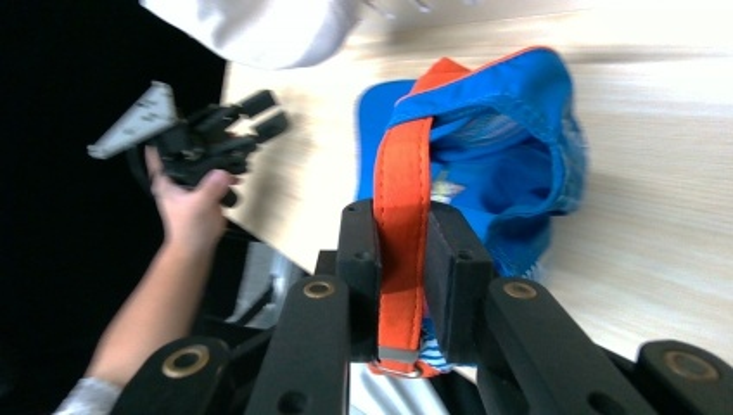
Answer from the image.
i need the depth for the spot at [446, 223]
I need it in cm. Return JSON.
=> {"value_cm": 9.0}
For this image, is the camera closer to the spot at [44, 242] or not, when compared with the orange strap @ [400, 163]? Return JSON.
=> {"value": false}
Need depth of the spot at [334, 132] from the camera. I need it in cm. Return JSON.
=> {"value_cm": 38.4}
How much distance lies between the spot at [446, 223] and the orange strap @ [400, 163], point to point (cm)? Return JSON.
=> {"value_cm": 2.2}
Of the spot at [462, 30] and the spot at [184, 265], is the latter farther from the camera? Return JSON.
=> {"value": true}
What depth would a depth sensor at the camera report for the spot at [657, 293] (cm)? Return JSON.
=> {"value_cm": 19.0}
Estimate depth: the spot at [697, 301]. I need it in cm. Return JSON.
=> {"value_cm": 17.8}
